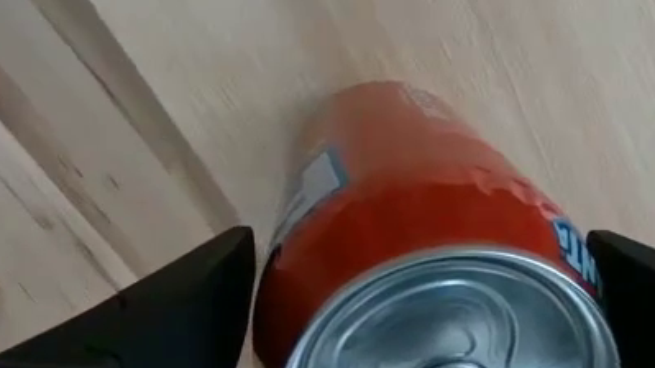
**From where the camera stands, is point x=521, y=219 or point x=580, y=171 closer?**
point x=521, y=219

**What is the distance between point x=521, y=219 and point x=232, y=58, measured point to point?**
0.131 metres

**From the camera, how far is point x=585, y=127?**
0.194 metres

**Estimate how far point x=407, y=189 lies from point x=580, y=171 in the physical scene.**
0.143 metres

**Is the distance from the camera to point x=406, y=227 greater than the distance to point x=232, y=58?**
no

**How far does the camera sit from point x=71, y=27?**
0.227 metres

